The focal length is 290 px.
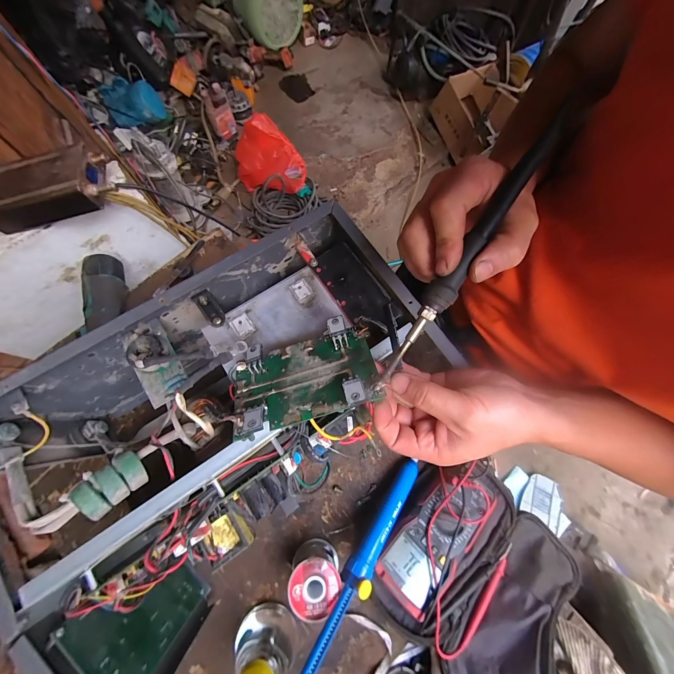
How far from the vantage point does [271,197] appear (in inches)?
56.21

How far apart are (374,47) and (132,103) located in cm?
148.5

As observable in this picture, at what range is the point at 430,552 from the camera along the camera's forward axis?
14.79 inches

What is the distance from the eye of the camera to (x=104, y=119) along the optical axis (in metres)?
1.267

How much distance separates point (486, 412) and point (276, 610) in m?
0.404

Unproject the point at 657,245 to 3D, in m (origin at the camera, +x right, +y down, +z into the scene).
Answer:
(0.213, -0.061, 0.193)

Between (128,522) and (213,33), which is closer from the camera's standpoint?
(128,522)

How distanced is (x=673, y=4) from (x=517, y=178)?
128mm

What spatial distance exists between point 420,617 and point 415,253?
0.420m

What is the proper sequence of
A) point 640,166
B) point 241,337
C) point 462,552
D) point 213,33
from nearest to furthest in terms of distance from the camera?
point 640,166
point 241,337
point 462,552
point 213,33

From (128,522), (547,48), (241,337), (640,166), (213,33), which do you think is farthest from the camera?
(213,33)

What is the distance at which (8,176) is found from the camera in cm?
39.1

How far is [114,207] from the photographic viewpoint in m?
0.444

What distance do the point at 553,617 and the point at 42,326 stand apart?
89.9 cm

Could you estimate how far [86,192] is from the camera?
0.381 metres

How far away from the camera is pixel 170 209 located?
4.092ft

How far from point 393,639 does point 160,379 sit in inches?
17.70

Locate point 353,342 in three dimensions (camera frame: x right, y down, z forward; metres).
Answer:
(0.015, 0.005, 0.273)

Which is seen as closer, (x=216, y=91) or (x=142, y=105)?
(x=142, y=105)

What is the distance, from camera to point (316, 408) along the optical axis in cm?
23.5

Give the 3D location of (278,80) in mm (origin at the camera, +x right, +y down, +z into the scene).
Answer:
(-338, -1490, 1689)

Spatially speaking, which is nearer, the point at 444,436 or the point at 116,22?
the point at 444,436

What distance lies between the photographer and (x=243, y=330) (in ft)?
1.113
